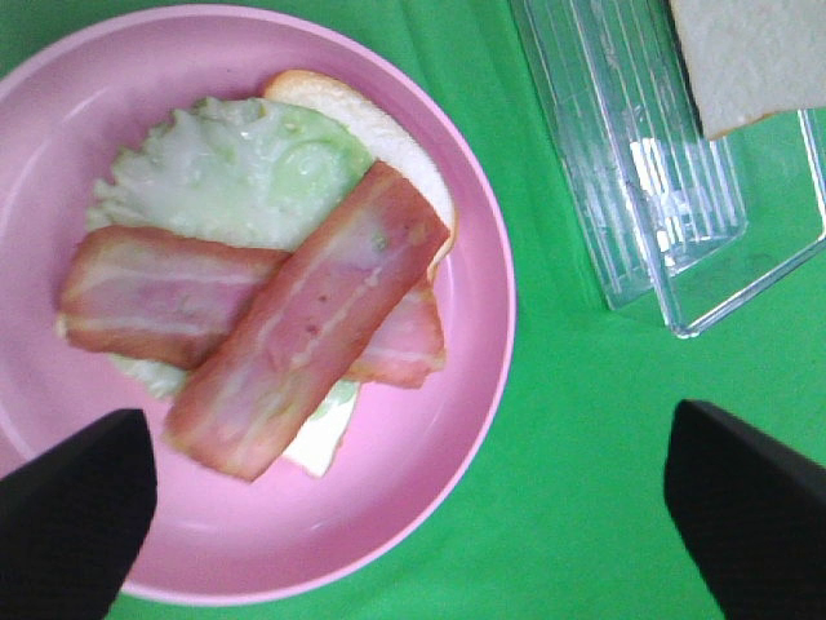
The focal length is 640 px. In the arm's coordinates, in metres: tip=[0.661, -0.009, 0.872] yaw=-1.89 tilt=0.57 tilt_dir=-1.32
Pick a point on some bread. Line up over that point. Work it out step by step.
Bread: at (753, 52)
Spot straight below the gripper: (245, 351)
Error right in the picture ≈ 0.249 m
Error up in the picture ≈ 0.135 m
Picture right, in the arm's axes = (cos(yaw), sin(yaw)) = (cos(-1.89), sin(-1.89)) = (-0.314, -0.949)
Picture up, in the arm's axes = (-sin(yaw), cos(yaw)) = (0.949, -0.314)
Move = error right · picture right + error up · picture up = 0.249 · (-0.314, -0.949) + 0.135 · (0.949, -0.314) = (0.050, -0.279) m
Goal = tip + move = (0.661, -0.009) + (0.050, -0.279) = (0.711, -0.288) m
Distance to move = √(0.050² + (-0.279)²) = 0.283 m
Lined up before the move (within 0.02 m)? 0.283 ≥ 0.02, so no
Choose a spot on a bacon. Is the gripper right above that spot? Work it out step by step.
Bacon: at (241, 406)
Spot straight below the gripper: (245, 351)
Error right in the picture ≈ -0.001 m
Error up in the picture ≈ -0.019 m
Picture right, in the arm's axes = (cos(yaw), sin(yaw)) = (cos(-1.89), sin(-1.89)) = (-0.314, -0.949)
Picture up, in the arm's axes = (-sin(yaw), cos(yaw)) = (0.949, -0.314)
Move = error right · picture right + error up · picture up = -0.001 · (-0.314, -0.949) + (-0.019) · (0.949, -0.314) = (-0.018, 0.007) m
Goal = tip + move = (0.661, -0.009) + (-0.018, 0.007) = (0.643, -0.002) m
Distance to move = √((-0.018)² + 0.007²) = 0.019 m
Lined up (within 0.02 m)? 0.019 < 0.02, so yes
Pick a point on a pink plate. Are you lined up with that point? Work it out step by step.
Pink plate: at (227, 541)
Spot straight below the gripper: (245, 351)
Error right in the picture ≈ -0.001 m
Error up in the picture ≈ -0.075 m
Picture right, in the arm's axes = (cos(yaw), sin(yaw)) = (cos(-1.89), sin(-1.89)) = (-0.314, -0.949)
Picture up, in the arm's axes = (-sin(yaw), cos(yaw)) = (0.949, -0.314)
Move = error right · picture right + error up · picture up = -0.001 · (-0.314, -0.949) + (-0.075) · (0.949, -0.314) = (-0.071, 0.024) m
Goal = tip + move = (0.661, -0.009) + (-0.071, 0.024) = (0.590, 0.015) m
Distance to move = √((-0.071)² + 0.024²) = 0.075 m
Lined up (within 0.02 m)? 0.075 ≥ 0.02, so no
